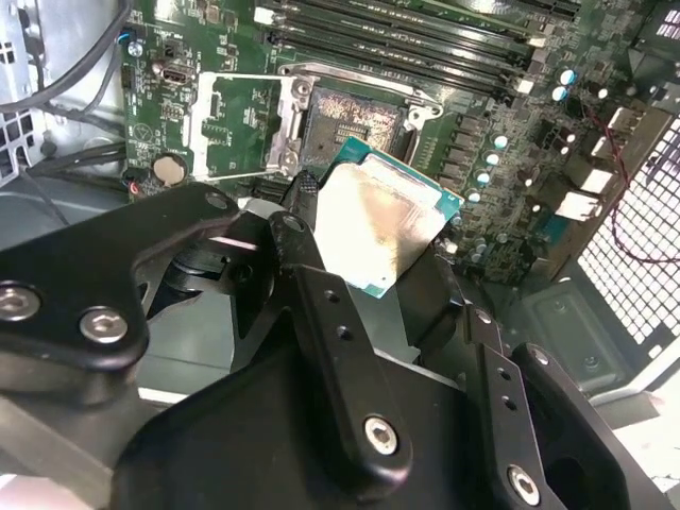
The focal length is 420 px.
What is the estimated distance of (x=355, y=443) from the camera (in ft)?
0.191

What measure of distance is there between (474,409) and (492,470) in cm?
1.7

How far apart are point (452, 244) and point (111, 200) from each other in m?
0.250

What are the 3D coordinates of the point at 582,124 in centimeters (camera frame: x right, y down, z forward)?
(15.2, -8.0, 26.0)

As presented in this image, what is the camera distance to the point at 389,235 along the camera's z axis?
0.144 meters

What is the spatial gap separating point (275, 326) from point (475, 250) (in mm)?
250

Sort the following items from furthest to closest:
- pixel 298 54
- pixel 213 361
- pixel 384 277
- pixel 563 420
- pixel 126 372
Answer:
pixel 298 54
pixel 213 361
pixel 384 277
pixel 563 420
pixel 126 372

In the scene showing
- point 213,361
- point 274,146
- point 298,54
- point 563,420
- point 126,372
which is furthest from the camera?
point 274,146

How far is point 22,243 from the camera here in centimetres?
6.5

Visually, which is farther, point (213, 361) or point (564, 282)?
point (564, 282)

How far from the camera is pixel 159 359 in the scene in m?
0.213

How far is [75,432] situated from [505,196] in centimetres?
28.9

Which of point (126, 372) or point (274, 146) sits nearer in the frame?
point (126, 372)

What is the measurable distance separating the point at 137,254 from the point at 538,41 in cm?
23.3

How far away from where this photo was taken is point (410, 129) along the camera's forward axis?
0.868 ft

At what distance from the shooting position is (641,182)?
0.779 ft

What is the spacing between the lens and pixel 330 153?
27.4cm

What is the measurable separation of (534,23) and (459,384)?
0.220 meters

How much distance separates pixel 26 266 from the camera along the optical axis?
0.203 feet

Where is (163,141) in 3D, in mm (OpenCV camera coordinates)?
(-115, -73, 276)

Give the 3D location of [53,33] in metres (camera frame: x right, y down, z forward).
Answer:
(-0.172, -0.133, 0.252)

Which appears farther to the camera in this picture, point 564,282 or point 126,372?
point 564,282

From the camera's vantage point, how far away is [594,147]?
0.256m
